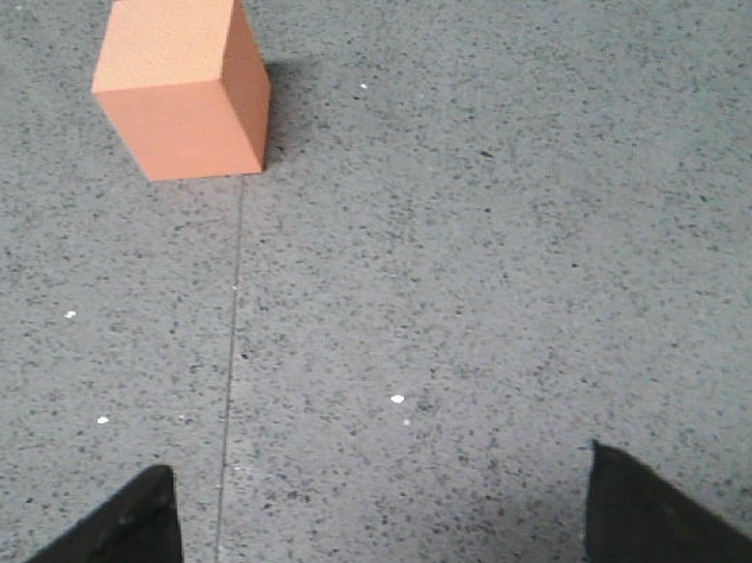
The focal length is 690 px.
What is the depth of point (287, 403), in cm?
29.1
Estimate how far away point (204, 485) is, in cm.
28.0
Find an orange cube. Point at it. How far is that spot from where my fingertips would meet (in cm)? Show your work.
Where the fingertips would meet: at (387, 507), depth ≈ 11.7 cm
Orange cube: at (181, 84), depth ≈ 30.0 cm
Ahead = object depth − fingertip depth = 30.0 − 11.7 = 18.3 cm
Right of the fingertips ≈ -8.5 cm
Down from the fingertips ≈ -13.4 cm
Straight-line distance = √(ahead² + right² + down²) = √(18.3² + (-8.5)² + (-13.4)²) = 24.2 cm
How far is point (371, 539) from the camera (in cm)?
26.1
